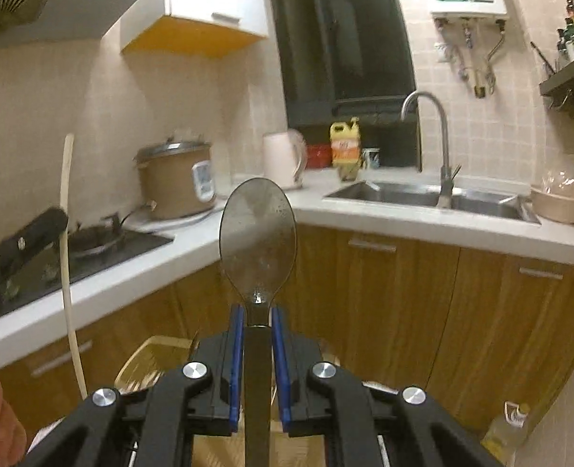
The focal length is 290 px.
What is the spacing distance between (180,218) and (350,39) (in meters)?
1.177

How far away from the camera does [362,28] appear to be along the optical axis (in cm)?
114.1

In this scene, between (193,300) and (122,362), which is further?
(193,300)

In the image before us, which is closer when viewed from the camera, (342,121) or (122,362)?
(122,362)

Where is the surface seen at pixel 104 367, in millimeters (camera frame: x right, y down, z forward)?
(-365, 272, 463)

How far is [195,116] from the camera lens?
124.7 centimetres

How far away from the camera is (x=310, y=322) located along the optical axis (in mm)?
1039

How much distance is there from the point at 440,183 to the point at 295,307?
78.7 centimetres

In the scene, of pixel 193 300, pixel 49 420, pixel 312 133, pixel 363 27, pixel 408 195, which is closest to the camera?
pixel 49 420

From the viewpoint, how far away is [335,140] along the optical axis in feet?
4.578

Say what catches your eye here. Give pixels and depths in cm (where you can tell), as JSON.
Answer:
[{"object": "counter", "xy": [189, 239], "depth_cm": 68.4}, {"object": "chopstick", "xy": [65, 260]}, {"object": "cooker", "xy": [177, 182], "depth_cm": 84.7}, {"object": "basket", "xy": [164, 357], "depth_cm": 25.5}, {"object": "dark spoon", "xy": [258, 239], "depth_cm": 13.8}, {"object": "sink", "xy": [393, 194], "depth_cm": 105.6}]

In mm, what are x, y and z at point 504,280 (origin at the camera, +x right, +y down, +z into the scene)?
(570, 114, 600)

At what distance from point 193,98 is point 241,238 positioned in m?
1.317

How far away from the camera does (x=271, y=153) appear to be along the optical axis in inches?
44.11

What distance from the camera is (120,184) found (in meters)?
0.999

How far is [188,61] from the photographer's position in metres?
1.156

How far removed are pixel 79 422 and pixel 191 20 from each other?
43.52 inches

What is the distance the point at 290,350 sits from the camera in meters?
0.093
